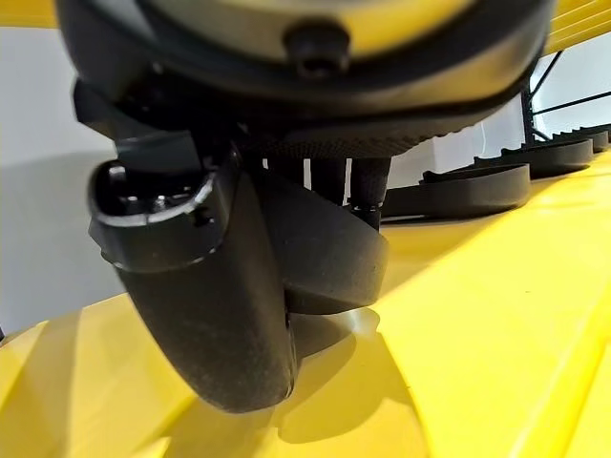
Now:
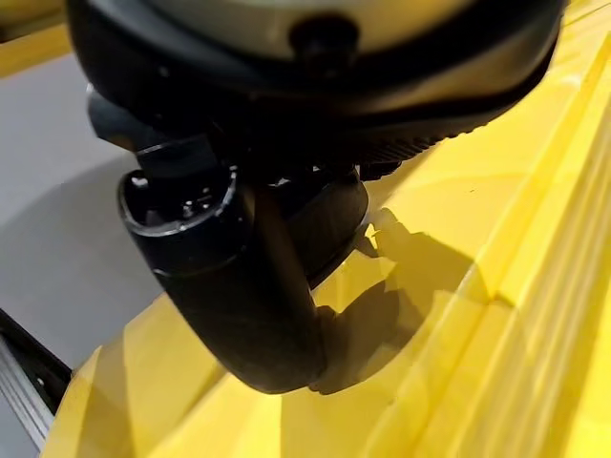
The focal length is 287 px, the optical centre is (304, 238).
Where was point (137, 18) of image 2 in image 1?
on the gripper
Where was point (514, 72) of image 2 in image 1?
on the gripper
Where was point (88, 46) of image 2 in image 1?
on the gripper
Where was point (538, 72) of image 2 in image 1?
on the gripper
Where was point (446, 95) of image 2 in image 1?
on the gripper
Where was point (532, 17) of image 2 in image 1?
on the gripper
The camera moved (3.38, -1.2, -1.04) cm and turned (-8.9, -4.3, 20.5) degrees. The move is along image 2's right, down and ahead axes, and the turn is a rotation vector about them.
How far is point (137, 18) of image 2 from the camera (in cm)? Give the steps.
Match in image 1: it moves with the camera, so can't triangulate
Depth by eye: about 3.9 cm
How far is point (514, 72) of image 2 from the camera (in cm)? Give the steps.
Match in image 1: it moves with the camera, so can't triangulate
Depth by eye: about 5.1 cm
